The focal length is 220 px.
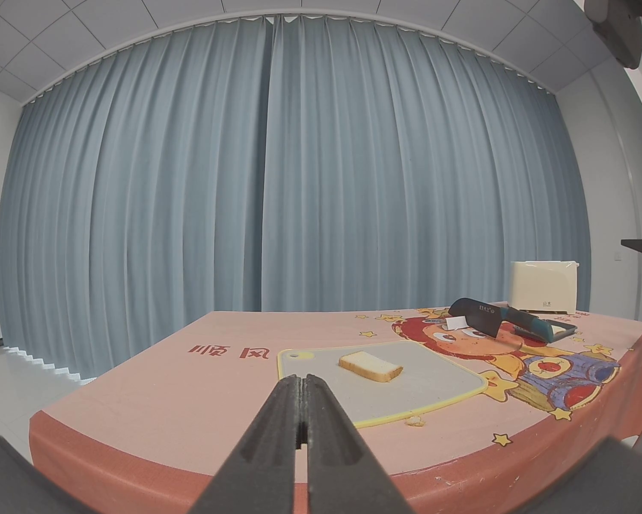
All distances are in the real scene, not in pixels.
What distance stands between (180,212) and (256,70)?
3.479 ft

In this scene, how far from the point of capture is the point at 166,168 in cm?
111.6

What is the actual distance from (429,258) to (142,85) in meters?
2.355

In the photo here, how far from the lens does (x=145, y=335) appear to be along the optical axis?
42.14 inches

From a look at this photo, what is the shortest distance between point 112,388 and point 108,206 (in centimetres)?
151.2

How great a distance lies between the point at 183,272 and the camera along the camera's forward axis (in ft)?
3.667

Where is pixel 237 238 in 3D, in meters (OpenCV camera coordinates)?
(-0.439, -0.099, 1.127)

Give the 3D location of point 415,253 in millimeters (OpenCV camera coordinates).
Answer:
(548, -21, 1255)

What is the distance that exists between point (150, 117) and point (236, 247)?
1151 millimetres

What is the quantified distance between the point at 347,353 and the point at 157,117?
1.741m

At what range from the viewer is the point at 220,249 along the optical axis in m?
1.129

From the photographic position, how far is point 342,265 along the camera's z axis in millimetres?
1197

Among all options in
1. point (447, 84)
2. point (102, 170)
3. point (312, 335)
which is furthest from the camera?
point (447, 84)

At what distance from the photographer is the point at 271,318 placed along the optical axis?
591 millimetres

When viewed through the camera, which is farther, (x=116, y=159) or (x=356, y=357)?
(x=116, y=159)

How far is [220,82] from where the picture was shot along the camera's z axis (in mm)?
1157

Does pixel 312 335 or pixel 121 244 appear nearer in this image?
pixel 312 335

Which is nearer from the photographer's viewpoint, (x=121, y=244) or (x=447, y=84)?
(x=121, y=244)

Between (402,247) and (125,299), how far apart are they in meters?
1.705

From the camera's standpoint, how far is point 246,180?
3.722ft

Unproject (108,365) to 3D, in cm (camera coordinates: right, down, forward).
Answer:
(-142.9, 74.0, 100.8)

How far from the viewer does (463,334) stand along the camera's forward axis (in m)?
0.431

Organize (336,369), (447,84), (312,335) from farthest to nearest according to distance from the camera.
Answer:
(447,84) → (312,335) → (336,369)
